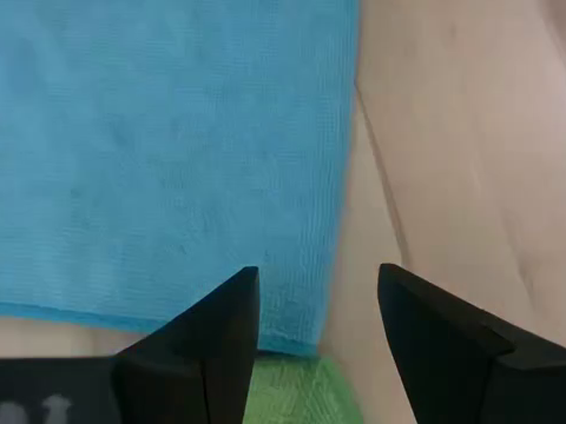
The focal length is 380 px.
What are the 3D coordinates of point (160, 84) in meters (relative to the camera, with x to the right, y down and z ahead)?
(-0.055, -0.057, 0.171)

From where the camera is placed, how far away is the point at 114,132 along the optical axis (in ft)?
0.546

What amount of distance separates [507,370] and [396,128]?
12.5 centimetres

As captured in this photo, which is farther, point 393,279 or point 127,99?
point 127,99

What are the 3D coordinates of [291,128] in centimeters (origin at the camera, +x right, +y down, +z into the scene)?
(0.4, -3.6, 16.4)

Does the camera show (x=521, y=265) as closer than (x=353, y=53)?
Yes

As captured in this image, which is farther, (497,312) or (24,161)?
(24,161)

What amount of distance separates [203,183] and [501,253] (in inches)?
4.83

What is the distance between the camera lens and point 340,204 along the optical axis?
0.156 m

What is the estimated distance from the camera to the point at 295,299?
146 millimetres

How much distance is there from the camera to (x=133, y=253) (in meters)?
0.153

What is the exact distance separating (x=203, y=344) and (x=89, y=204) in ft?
0.399

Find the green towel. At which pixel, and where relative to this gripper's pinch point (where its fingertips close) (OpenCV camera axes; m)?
(302,389), offset (-0.003, 0.043, 0.026)

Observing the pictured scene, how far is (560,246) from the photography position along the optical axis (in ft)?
0.489

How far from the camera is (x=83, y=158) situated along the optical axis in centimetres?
16.4

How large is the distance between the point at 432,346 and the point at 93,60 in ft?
0.597

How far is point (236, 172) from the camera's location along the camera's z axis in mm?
160

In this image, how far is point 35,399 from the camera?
35mm
